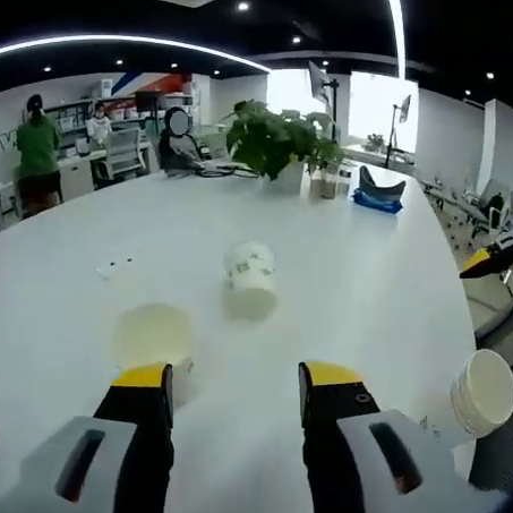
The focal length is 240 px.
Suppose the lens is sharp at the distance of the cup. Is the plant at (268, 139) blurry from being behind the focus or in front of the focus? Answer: behind the focus
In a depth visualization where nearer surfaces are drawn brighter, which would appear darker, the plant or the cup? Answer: the plant
